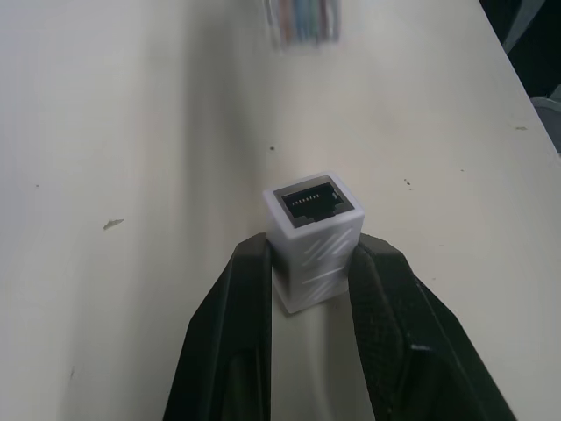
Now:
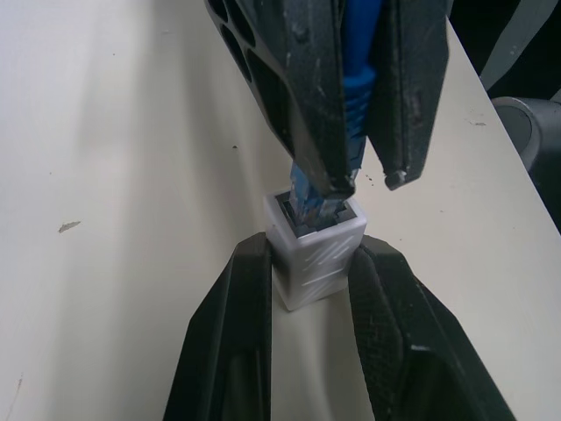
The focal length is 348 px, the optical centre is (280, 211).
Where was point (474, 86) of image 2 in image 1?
[516, 86]
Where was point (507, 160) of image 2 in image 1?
[548, 168]
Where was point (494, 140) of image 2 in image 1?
[534, 146]
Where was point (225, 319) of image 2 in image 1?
on the gripper
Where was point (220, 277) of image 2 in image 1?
on the gripper
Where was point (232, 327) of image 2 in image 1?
on the gripper
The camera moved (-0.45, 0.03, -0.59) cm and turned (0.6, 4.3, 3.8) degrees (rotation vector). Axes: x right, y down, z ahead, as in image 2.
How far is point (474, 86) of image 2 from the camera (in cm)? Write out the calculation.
Same point in image 1: (516, 86)
Lens distortion: small
Corrected for the turn = (516, 86) rotated by (-0.6, -4.3, -3.8) degrees = (471, 82)
Parallax in y = 82 - 86 = -4 px, too small to triangulate
Depth ≈ 16.5 cm
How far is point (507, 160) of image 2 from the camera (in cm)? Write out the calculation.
Same point in image 1: (548, 168)
Lens distortion: small
Corrected for the turn = (548, 168) rotated by (-0.6, -4.3, -3.8) degrees = (505, 158)
Parallax in x = 505 - 507 = -2 px, too small to triangulate
Depth ≈ 14.3 cm
